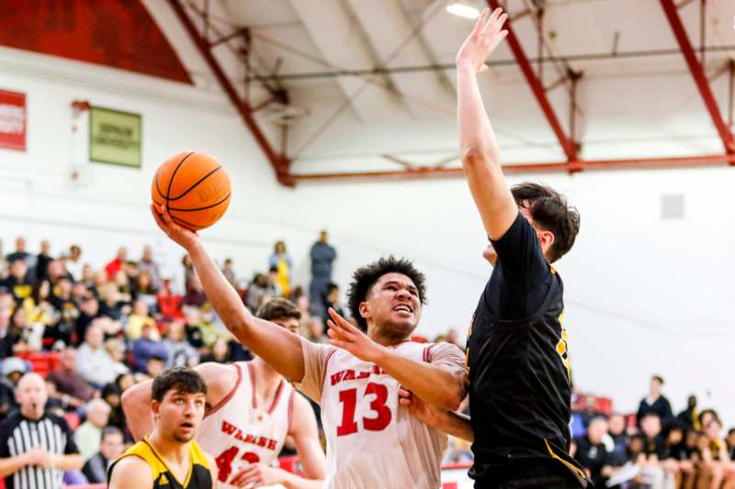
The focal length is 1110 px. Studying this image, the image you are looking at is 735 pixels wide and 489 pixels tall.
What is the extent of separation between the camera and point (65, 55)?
1966 cm

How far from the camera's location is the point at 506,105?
2044 centimetres

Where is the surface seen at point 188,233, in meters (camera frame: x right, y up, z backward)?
(-0.74, 0.05, -4.64)

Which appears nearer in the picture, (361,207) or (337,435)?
(337,435)

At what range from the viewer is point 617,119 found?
19.6 metres

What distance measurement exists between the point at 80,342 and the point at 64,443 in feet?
17.2

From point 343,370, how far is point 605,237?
15.1 m

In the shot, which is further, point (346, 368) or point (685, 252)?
point (685, 252)

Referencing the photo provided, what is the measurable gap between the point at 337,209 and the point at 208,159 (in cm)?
1743

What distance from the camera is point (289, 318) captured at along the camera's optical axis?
6824mm

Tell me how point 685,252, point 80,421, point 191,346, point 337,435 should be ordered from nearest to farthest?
1. point 337,435
2. point 80,421
3. point 191,346
4. point 685,252

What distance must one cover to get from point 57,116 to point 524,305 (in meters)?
16.6

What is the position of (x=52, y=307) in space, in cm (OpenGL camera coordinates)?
(-412, -83, -1461)

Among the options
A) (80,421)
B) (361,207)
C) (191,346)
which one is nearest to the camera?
(80,421)

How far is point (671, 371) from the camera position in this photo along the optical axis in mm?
18578

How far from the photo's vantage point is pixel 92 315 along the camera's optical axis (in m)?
14.4

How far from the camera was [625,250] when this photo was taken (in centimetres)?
1930

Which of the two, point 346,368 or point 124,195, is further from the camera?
point 124,195

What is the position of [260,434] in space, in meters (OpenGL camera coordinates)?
(-0.66, -1.16, -6.82)

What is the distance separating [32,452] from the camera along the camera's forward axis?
852 centimetres

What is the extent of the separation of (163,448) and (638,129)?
48.7 ft

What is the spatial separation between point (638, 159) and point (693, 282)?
2.32m

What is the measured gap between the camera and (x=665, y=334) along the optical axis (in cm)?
1873
